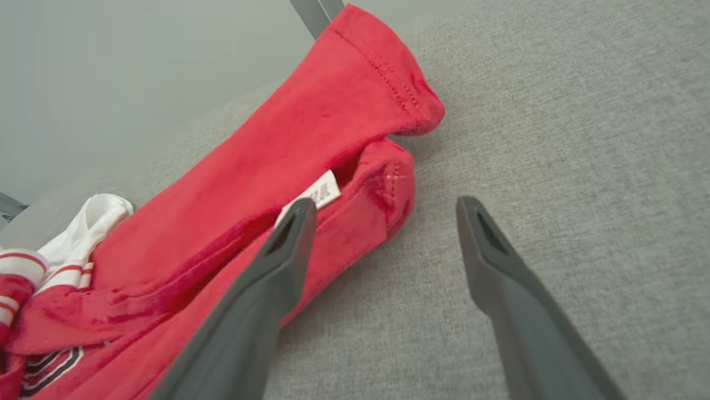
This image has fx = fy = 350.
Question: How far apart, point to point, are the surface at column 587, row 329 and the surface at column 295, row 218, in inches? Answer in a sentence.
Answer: It's about 3.8 inches.

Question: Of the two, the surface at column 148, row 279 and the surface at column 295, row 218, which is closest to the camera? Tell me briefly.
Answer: Looks like the surface at column 295, row 218.

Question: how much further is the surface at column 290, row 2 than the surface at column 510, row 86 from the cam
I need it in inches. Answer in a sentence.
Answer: The surface at column 290, row 2 is 14.9 inches farther back.

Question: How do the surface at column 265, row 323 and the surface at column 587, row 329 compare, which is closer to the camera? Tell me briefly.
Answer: the surface at column 265, row 323

